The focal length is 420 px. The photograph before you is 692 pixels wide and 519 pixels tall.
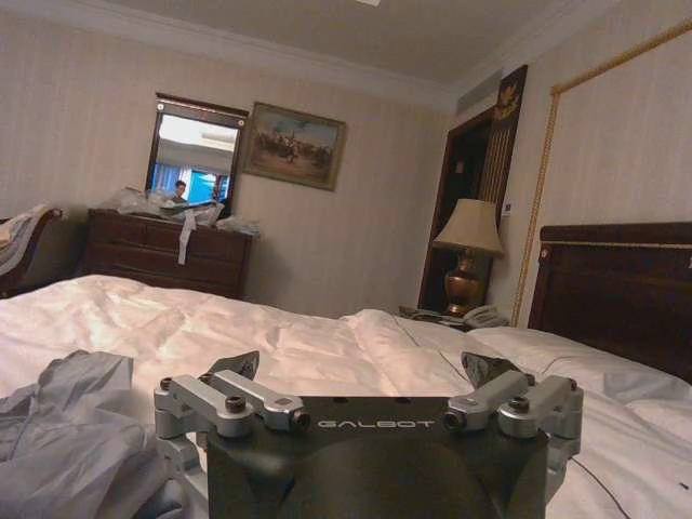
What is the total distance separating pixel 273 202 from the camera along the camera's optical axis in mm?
3732

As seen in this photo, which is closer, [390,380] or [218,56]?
[390,380]

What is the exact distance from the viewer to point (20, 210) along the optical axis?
3.39 metres

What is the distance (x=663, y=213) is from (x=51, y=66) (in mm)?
4203

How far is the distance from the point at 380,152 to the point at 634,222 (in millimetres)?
2443

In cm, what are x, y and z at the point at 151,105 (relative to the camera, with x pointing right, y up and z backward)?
(-157.4, 131.3, -351.0)

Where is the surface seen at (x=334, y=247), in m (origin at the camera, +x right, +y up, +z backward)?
(-0.055, 0.142, -3.852)

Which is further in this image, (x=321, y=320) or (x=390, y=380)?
(x=321, y=320)

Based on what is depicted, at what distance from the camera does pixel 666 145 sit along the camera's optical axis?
1.64 meters

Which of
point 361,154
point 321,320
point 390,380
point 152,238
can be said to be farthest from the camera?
point 361,154

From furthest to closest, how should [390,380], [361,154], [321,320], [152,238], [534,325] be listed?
[361,154], [152,238], [534,325], [321,320], [390,380]

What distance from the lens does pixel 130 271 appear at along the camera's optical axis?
3090 mm

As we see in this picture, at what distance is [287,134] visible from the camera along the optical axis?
370.6 centimetres

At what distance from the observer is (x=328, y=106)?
12.327 feet

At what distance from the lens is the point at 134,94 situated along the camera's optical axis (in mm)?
3483

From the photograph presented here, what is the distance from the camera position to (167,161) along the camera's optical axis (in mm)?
3509

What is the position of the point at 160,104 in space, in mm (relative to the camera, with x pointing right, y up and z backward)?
(-1481, 1304, -3462)

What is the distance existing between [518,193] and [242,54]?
256.2cm

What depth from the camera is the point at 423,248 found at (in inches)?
157.19

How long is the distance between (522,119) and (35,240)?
3266mm

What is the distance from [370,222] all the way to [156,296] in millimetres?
2560

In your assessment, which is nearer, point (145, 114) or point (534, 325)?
point (534, 325)

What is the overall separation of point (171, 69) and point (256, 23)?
83.2 cm
